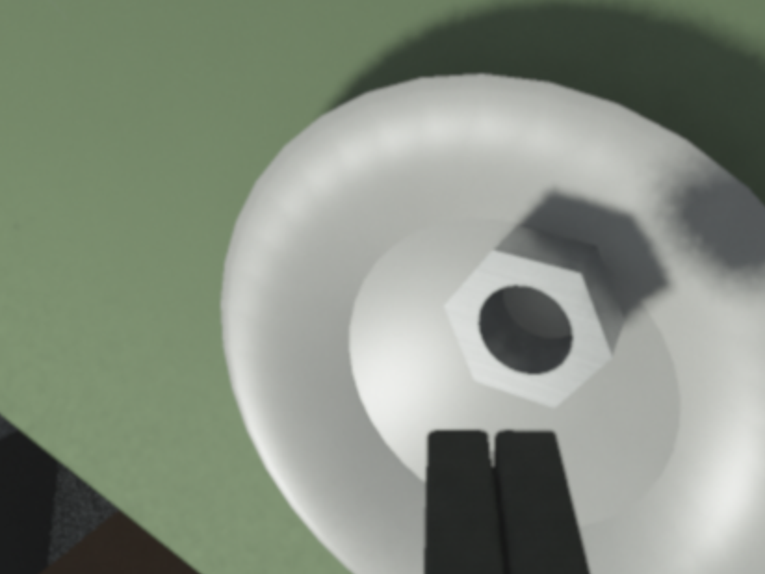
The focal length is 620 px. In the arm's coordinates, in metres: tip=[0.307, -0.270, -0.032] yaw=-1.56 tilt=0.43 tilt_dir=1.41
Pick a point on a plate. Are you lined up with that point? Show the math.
Plate: pixel (652, 444)
Where the gripper would land: (535, 377)
Offset right in the picture ≈ 0.025 m
Offset up in the picture ≈ -0.023 m
Picture right, in the arm's axes = (cos(yaw), sin(yaw)) = (cos(-1.56), sin(-1.56)) = (0.011, -1.000)
Picture up, in the arm's axes = (-sin(yaw), cos(yaw)) = (1.000, 0.011)
Move = offset right × picture right + offset up × picture up = 0.025 × (0.011, -1.000) + (-0.023) × (1.000, 0.011) = (-0.023, -0.025) m
New position = tip + move = (0.307, -0.270) + (-0.023, -0.025) = (0.284, -0.295) m
Distance to move = √((-0.023)² + (-0.025)²) = 0.034 m
Lined up (within 0.02 m)? 0.034 ≥ 0.02, so no
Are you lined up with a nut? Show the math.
Nut: pixel (522, 350)
Where the gripper would land: (535, 377)
Offset right in the picture ≈ -0.005 m
Offset up in the picture ≈ 0.000 m
Picture right, in the arm's axes = (cos(yaw), sin(yaw)) = (cos(-1.56), sin(-1.56)) = (0.011, -1.000)
Picture up, in the arm's axes = (-sin(yaw), cos(yaw)) = (1.000, 0.011)
Move = offset right × picture right + offset up × picture up = -0.005 × (0.011, -1.000) + 0.000 × (1.000, 0.011) = (0.000, 0.005) m
New position = tip + move = (0.307, -0.270) + (0.000, 0.005) = (0.307, -0.265) m
Distance to move = √(0.000² + 0.005²) = 0.005 m
Lined up (within 0.02 m)? 0.005 < 0.02, so yes
